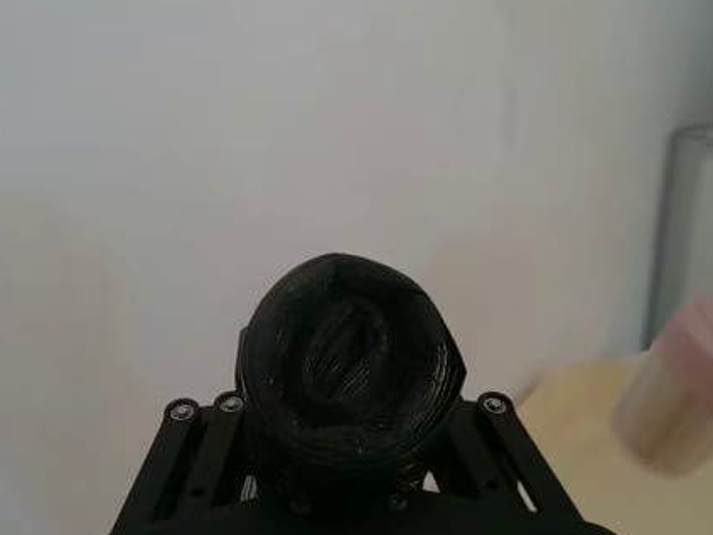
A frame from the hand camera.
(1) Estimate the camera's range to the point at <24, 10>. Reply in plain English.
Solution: The depth of the point at <24, 10> is 20.2 cm.
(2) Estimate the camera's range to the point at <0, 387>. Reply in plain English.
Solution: The depth of the point at <0, 387> is 21.5 cm.
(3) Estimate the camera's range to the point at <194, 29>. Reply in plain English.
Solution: The depth of the point at <194, 29> is 25.6 cm.
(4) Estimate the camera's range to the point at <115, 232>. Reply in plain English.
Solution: The depth of the point at <115, 232> is 24.3 cm.
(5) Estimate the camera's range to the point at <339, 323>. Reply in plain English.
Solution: The depth of the point at <339, 323> is 13.2 cm.
